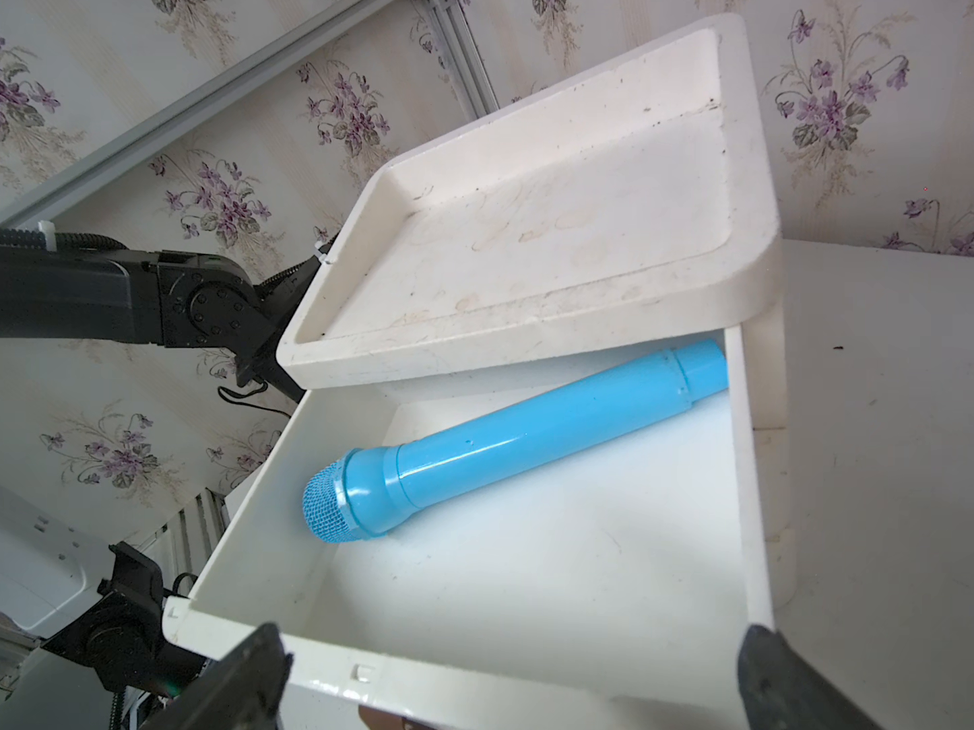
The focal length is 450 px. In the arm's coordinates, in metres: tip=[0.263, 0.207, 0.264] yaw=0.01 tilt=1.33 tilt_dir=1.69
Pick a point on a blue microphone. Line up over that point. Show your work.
Blue microphone: at (380, 483)
Where the gripper would land: (566, 710)
Offset right in the image: about -0.100 m
Offset up in the image: about 0.114 m
Image right, in the arm's axes = (cos(yaw), sin(yaw)) = (cos(0.01), sin(0.01)) = (1.000, 0.010)
Image up, in the arm's axes = (-sin(yaw), cos(yaw)) = (-0.010, 1.000)
Move = offset right * image right + offset up * image up = -0.100 * (1.000, 0.010) + 0.114 * (-0.010, 1.000) = (-0.101, 0.113) m
Goal = tip + move = (0.263, 0.207) + (-0.101, 0.113) = (0.162, 0.320) m
Length of the move = sqrt((-0.101)^2 + 0.113^2) = 0.152 m
Lined up to begin with (within 0.02 m)? 0.152 >= 0.02, so no
